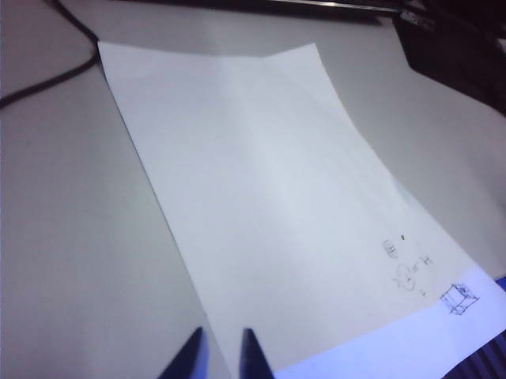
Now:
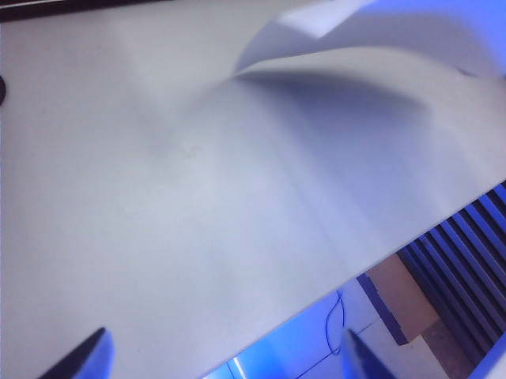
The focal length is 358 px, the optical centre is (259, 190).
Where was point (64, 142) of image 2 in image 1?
[149, 108]
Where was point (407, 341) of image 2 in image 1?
out of view
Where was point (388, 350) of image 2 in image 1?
out of view
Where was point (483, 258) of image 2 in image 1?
out of view
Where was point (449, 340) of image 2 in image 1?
out of view
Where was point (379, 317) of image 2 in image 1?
out of view
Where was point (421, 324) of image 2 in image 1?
out of view
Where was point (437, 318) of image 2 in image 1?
out of view
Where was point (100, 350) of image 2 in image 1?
on the gripper
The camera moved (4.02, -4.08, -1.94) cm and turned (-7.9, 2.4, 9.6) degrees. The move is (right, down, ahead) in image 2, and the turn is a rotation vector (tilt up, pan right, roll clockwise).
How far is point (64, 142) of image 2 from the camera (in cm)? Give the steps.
In image 1: (149, 108)
Lens distortion: small
Corrected for the turn = (149, 108) rotated by (7.9, -2.4, -9.6) degrees = (111, 75)
Shift in y = 75 - 142 = -67 px
Pixels from centre = 75 - 190 = -115 px
Depth = (focal length * move down - pixels from centre * move ahead) / shift = (358 * (-4.08) - (-115) * (-1.94)) / (-67) = (-1460.64 - 223.1) / (-67) = -1683.74 / (-67) = 25.1 cm
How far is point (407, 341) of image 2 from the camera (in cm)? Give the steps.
In image 1: out of view, so can't triangulate
Depth by eye ~ 99.2 cm
